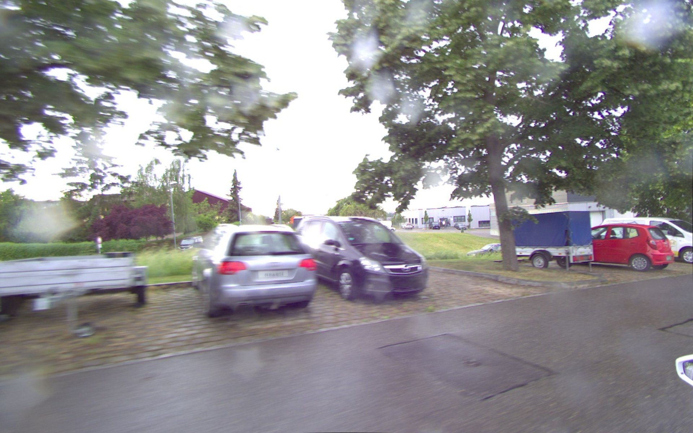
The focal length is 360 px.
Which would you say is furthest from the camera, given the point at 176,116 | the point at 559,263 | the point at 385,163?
the point at 559,263

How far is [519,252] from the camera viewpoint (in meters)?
12.6

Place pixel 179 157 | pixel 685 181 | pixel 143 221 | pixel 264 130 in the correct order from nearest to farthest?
pixel 264 130, pixel 179 157, pixel 685 181, pixel 143 221

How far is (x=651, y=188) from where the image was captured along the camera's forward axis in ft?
59.1

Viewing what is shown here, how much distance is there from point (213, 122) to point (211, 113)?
1.67 ft

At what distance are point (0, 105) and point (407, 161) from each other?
27.2 feet

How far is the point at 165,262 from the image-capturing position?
10.4 metres

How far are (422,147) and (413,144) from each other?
2.57 feet

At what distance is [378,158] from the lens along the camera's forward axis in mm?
11834

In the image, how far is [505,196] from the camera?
1077 cm

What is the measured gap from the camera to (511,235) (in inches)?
498

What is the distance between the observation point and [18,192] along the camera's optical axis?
42.7 meters

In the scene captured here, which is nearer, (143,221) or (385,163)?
(385,163)

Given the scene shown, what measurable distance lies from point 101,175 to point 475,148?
135 feet

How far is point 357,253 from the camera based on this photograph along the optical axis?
6658mm

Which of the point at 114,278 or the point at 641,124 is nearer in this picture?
the point at 114,278

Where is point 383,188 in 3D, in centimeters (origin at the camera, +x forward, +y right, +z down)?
(1085, 106, -89)

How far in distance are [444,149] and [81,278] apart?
8.45 m

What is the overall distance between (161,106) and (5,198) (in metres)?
53.9

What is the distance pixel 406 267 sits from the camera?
6685mm

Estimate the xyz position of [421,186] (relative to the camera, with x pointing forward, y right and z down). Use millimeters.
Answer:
(14007, 2862, -1247)

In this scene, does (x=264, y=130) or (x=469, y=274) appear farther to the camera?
(x=469, y=274)

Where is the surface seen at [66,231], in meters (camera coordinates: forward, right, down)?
(37.91, -30.20, 1.29)
